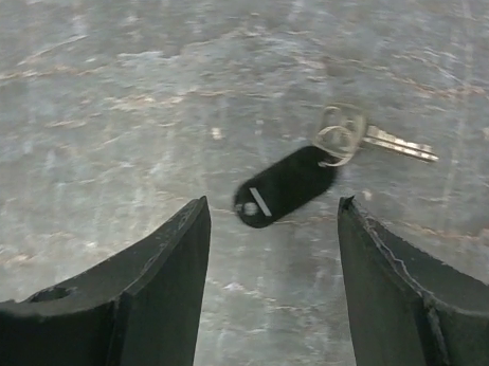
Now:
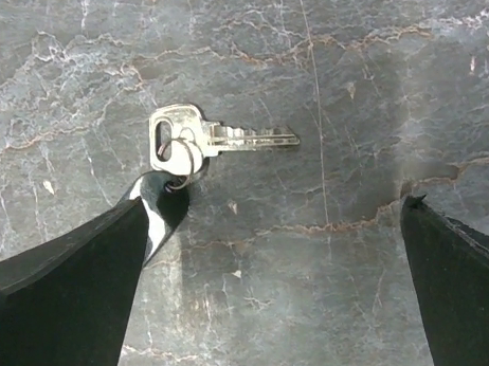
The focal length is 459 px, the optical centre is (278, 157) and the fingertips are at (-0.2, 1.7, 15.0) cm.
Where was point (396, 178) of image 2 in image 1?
out of view
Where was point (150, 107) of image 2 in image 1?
[324, 97]
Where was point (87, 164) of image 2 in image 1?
[256, 125]
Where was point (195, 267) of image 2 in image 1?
[319, 233]
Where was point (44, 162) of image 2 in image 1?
[220, 112]
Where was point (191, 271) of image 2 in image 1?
[314, 236]
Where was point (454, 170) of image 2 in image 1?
out of view
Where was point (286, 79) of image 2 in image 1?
[440, 110]
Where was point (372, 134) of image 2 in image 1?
out of view
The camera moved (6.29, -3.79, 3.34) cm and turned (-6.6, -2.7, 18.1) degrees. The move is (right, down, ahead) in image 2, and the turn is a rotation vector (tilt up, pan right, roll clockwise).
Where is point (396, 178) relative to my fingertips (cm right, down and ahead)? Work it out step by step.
Same point in image 1: out of view, so can't triangulate
Depth by eye ≈ 15.3 cm
Right of the camera = (x - centre x) · depth / focal length = (396 - 278) · 15.3 / 459 = 3.9 cm
Down from the camera = (y - centre y) · depth / focal length = (178 - 157) · 15.3 / 459 = 0.7 cm
From the fingertips = (right, down, depth) - fingertips = (3.9, 0.7, 15.3) - (-0.2, 1.7, 15.0) = (4.1, -1.0, 0.3) cm
Between the fingers? maybe
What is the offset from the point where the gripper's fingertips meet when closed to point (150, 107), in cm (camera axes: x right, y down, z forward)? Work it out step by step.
Same point in image 1: (324, 97)
Lens distortion: small
Without the rotation = (324, 97) rotated by (6.6, 2.7, -18.1) degrees = (317, 27)
Parallax in x = 317 - 150 = 167 px
Pixels from centre = 317 - 278 = 39 px
Depth = (focal length · move right - pixels from centre · move ahead) / parallax = (459 · 6.29 - 39 · 3.34) / 167 = (2887.11 - 130.26) / 167 = 2756.85 / 167 = 16.5 cm
Right of the camera = (x - centre x) · depth / focal length = (150 - 278) · 16.5 / 459 = -4.6 cm
Down from the camera = (y - centre y) · depth / focal length = (107 - 157) · 16.5 / 459 = -1.8 cm
From the fingertips = (right, down, depth) - fingertips = (-4.6, -1.8, 16.5) - (-0.2, 1.7, 15.0) = (-4.4, -3.5, 1.5) cm
Between the fingers? no
